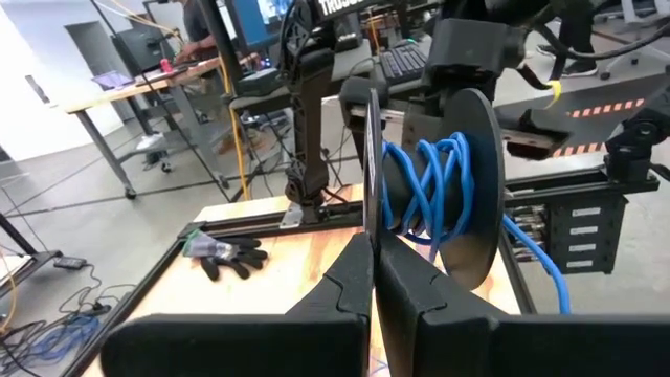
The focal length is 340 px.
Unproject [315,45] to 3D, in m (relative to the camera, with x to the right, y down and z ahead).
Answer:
(-0.031, -0.209, 0.485)

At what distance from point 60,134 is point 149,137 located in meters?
2.705

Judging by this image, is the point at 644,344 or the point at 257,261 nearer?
the point at 644,344

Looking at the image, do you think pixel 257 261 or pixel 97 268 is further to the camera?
pixel 97 268

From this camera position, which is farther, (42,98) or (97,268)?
(42,98)

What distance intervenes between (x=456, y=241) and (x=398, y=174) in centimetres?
3.6

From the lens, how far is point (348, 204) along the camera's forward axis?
793 mm

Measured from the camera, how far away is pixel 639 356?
3.5cm

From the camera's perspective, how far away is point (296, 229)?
0.789 meters

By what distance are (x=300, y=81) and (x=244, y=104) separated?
0.586 metres

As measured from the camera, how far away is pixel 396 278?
72 mm

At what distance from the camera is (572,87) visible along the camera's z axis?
8.710ft

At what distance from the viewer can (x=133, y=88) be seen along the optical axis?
2.561 m

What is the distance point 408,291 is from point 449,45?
0.242 m

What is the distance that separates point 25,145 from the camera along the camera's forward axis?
4.704m

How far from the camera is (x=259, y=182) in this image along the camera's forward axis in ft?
8.904

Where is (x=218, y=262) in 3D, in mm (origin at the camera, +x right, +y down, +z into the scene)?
(-269, 159, 761)

